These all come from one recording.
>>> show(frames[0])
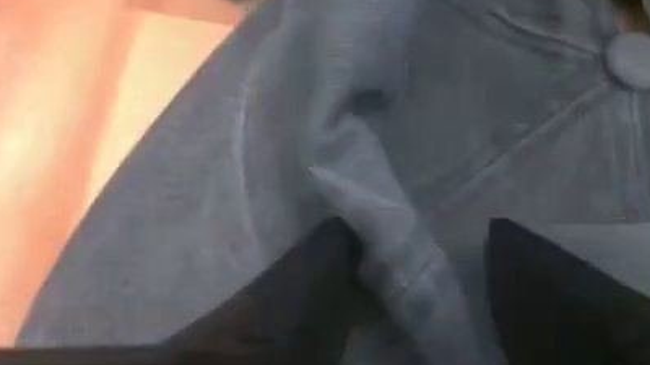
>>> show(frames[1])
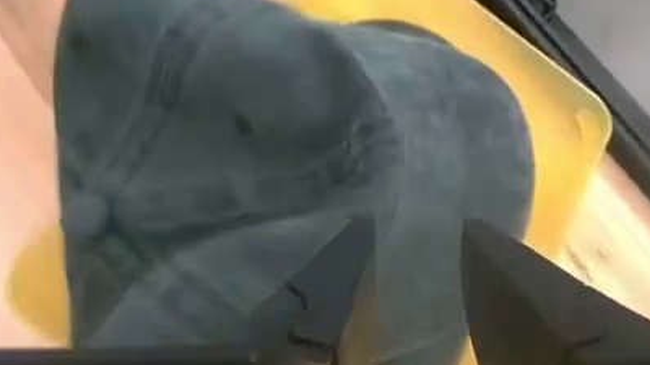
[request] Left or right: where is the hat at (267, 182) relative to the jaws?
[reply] left
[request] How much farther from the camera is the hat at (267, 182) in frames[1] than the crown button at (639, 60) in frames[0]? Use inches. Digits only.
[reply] 1.6
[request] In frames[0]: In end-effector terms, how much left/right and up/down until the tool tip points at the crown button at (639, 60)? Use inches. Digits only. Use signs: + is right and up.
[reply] (2.6, 1.1)
